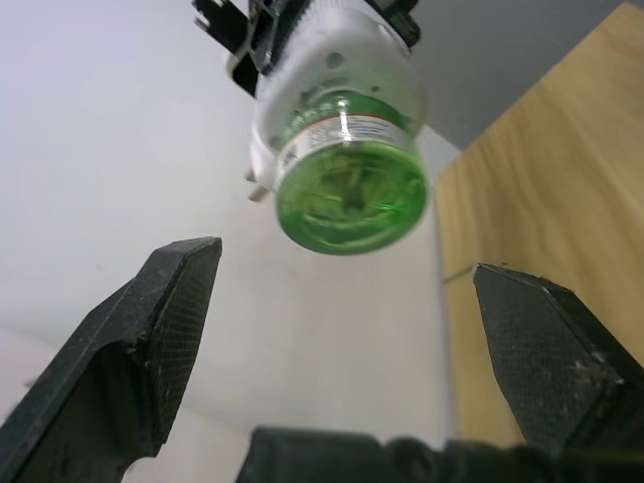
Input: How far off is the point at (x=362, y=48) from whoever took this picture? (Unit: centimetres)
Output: Its depth is about 11.9cm.
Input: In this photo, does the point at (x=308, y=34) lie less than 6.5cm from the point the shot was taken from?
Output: no
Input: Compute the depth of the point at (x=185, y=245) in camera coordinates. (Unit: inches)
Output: Its depth is about 3.5in.
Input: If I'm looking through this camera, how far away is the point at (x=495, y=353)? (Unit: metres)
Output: 0.091m or so.
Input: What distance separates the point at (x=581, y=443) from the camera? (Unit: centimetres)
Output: It's about 6.4cm away.
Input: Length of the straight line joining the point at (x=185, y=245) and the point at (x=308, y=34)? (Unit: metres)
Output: Close to 0.076m.
